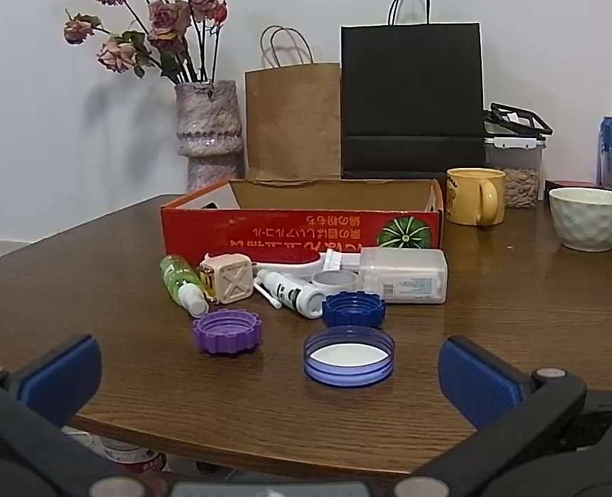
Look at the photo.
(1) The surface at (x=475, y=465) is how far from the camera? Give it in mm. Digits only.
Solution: 64
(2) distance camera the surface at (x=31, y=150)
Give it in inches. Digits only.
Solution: 50
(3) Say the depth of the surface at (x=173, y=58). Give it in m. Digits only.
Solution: 0.94
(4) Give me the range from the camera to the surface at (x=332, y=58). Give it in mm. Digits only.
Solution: 990
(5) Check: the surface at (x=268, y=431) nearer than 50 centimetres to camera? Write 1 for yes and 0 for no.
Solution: 1
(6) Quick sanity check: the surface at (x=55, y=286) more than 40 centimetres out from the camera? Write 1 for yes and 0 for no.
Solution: 1
